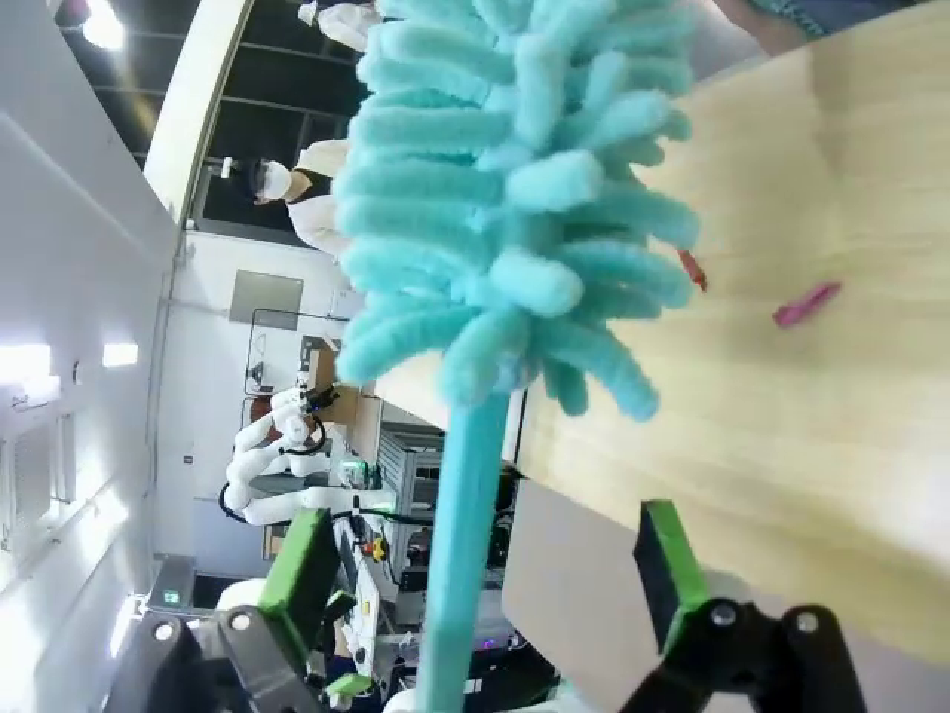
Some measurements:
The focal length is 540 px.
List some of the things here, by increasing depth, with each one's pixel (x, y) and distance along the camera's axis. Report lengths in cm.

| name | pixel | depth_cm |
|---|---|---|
| red small object | [793, 312] | 16.0 |
| red small object | [696, 275] | 20.5 |
| cardboard box | [343, 410] | 246.1 |

